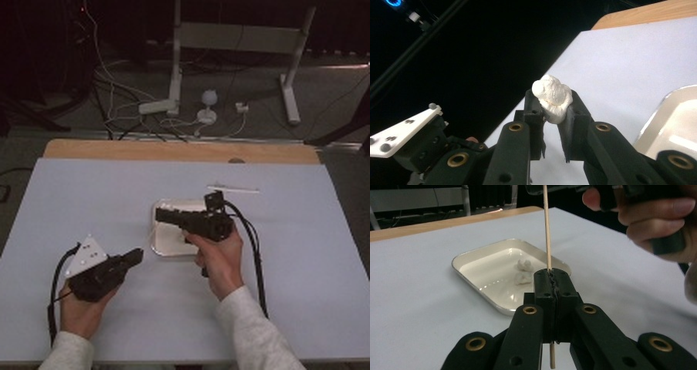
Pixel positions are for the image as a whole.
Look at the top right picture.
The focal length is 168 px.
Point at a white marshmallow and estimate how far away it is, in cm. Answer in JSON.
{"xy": [552, 92], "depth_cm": 9.1}
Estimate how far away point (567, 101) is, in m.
0.091
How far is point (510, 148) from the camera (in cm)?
5.9
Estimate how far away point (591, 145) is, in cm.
6.8
